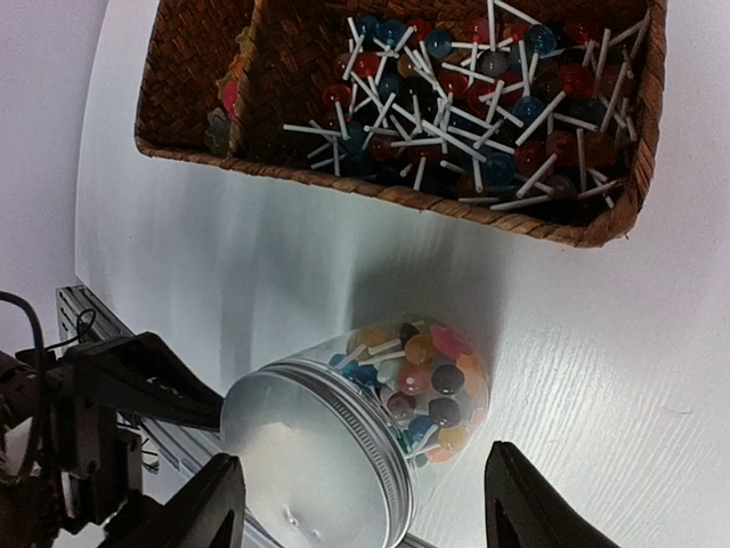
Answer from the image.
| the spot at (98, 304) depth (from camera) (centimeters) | 48 |
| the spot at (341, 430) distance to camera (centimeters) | 11 |
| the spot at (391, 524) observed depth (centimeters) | 11 |
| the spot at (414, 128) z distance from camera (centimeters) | 17 |
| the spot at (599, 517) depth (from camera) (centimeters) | 15 |
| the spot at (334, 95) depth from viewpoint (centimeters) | 19 |
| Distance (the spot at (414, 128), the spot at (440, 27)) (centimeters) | 6 |
